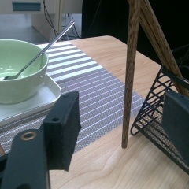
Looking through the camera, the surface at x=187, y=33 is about eight hundred fifty-eight millimetres away.
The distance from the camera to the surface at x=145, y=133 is two hundred forty millimetres.
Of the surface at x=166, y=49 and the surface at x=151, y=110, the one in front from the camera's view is the surface at x=166, y=49.
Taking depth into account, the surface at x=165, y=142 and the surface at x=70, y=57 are two hundred eighty-eight millimetres apart.
